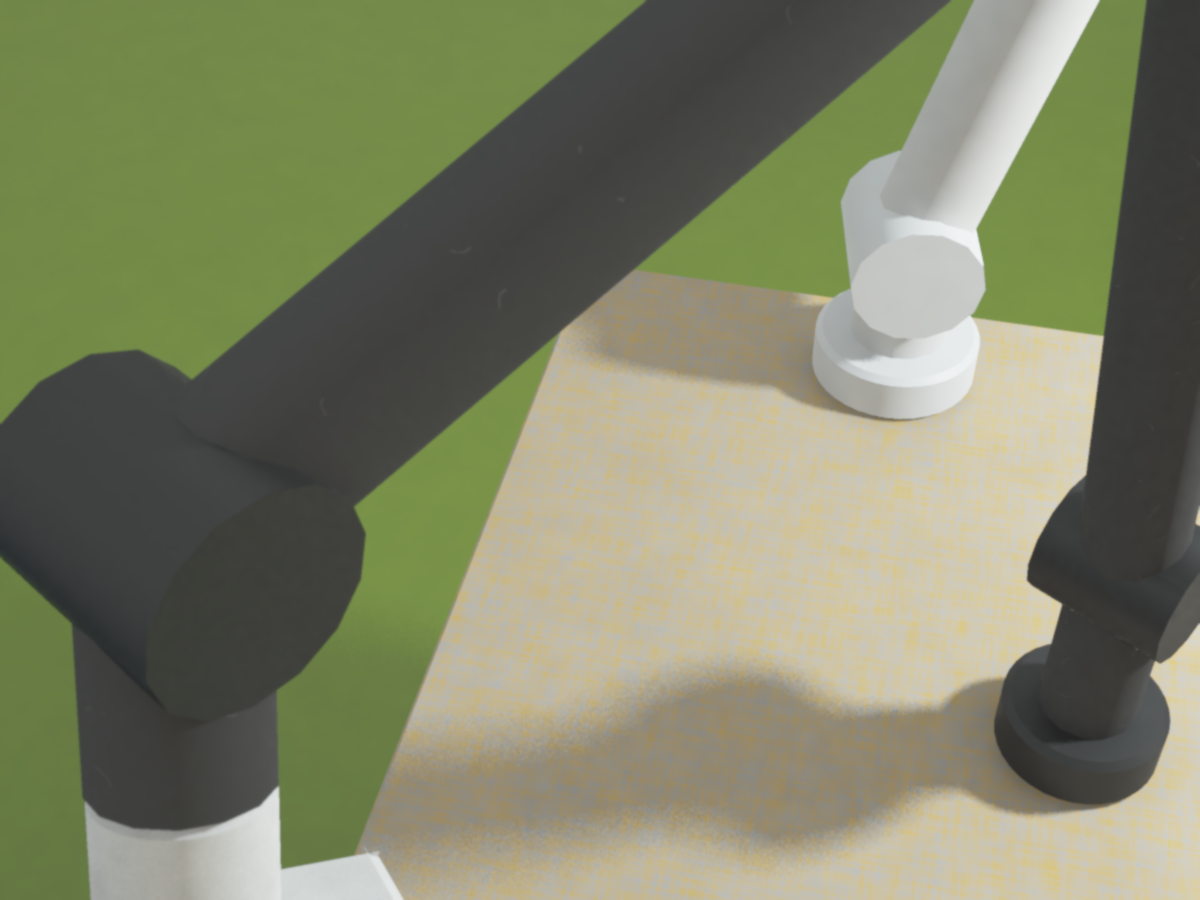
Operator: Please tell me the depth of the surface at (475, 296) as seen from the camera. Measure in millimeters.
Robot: 411
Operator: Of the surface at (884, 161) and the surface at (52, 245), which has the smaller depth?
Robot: surface at (884, 161)
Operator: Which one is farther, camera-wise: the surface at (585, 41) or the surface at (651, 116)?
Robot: surface at (585, 41)
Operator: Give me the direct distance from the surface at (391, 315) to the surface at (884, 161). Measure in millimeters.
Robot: 714
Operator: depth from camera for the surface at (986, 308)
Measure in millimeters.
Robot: 2303
